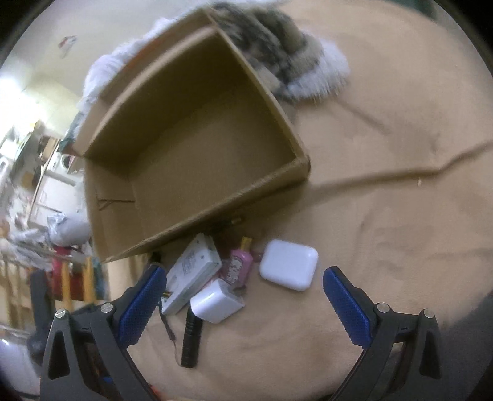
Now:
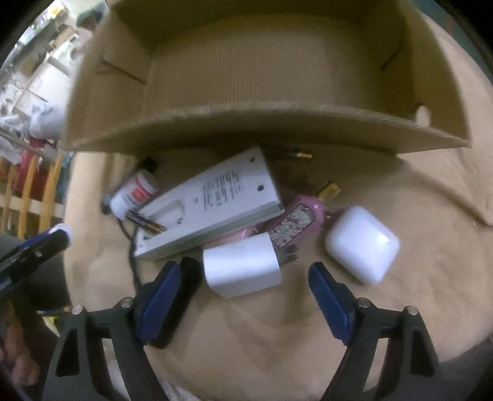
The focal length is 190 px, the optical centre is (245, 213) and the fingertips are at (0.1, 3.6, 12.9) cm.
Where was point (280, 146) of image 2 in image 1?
[221, 220]
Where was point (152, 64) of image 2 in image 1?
[132, 185]
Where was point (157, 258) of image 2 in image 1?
[175, 311]
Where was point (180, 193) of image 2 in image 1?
[174, 270]
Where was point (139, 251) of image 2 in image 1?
[163, 310]
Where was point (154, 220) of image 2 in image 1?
[167, 289]
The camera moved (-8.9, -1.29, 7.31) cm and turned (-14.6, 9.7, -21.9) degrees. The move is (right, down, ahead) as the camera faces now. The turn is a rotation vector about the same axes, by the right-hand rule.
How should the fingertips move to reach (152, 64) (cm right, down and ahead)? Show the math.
Same point in image 1: (132, 185)
Lens distortion: too large to triangulate
Depth ≈ 16.6 cm
Right of the camera ≈ -11.9 cm
Down from the camera ≈ -19.2 cm
From the fingertips = (right, down, depth) - fingertips = (-11.9, -19.2, 16.6) - (0.1, 3.6, 12.9) = (-12.0, -22.8, 3.7) cm
Would closing now pinch that exact spot? no
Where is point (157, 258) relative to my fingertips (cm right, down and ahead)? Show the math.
Same point in image 1: (175, 311)
Lens distortion: too large to triangulate
Depth ≈ 14.4 cm
Right of the camera ≈ -7.3 cm
Down from the camera ≈ 3.7 cm
From the fingertips = (right, down, depth) - fingertips = (-7.3, 3.7, 14.4) - (0.1, 3.6, 12.9) = (-7.4, 0.1, 1.5) cm
Would closing now pinch that exact spot? no
